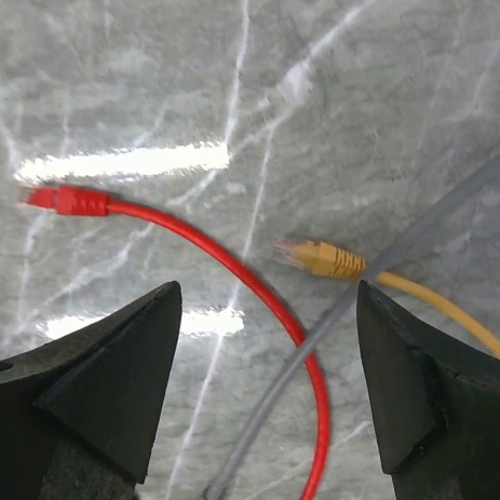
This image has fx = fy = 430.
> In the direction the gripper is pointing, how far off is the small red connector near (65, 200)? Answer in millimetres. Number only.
57
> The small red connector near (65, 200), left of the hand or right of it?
left
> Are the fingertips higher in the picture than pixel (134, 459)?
yes
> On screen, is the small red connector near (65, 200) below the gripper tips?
no
